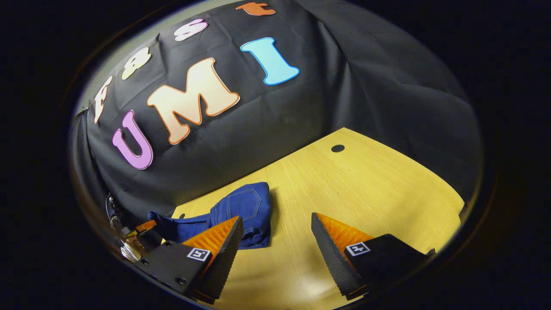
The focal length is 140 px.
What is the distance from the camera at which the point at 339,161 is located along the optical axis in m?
0.473

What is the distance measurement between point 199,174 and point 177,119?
11.98 inches

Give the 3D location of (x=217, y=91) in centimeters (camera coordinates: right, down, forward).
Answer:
(-22.9, -30.0, 45.8)

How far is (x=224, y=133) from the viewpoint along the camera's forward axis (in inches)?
21.04

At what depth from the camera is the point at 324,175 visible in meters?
0.450

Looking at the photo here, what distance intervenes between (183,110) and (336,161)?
64.7 cm

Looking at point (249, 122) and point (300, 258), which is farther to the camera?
point (249, 122)

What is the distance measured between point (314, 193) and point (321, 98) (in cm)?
49.3

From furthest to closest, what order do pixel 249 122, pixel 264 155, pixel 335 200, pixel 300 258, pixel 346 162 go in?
pixel 264 155 → pixel 249 122 → pixel 346 162 → pixel 335 200 → pixel 300 258

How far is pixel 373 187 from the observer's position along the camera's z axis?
30.9 cm

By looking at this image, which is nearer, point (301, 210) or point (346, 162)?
point (301, 210)

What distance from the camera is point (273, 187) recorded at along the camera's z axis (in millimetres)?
510

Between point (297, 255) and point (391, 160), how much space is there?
429 millimetres

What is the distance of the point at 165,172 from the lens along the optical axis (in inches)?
20.32

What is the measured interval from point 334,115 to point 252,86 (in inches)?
17.31

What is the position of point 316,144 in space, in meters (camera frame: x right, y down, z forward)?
(0.199, -0.073, 0.635)

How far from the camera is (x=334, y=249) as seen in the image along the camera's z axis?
2.95 inches

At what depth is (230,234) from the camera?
10.1 cm

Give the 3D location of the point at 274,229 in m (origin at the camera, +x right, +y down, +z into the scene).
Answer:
(0.000, 0.228, 0.346)

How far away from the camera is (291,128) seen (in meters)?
0.602

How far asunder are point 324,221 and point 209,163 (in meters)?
0.566

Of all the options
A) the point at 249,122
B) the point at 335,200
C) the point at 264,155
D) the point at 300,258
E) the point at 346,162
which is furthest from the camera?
the point at 264,155

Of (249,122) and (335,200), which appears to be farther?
(249,122)
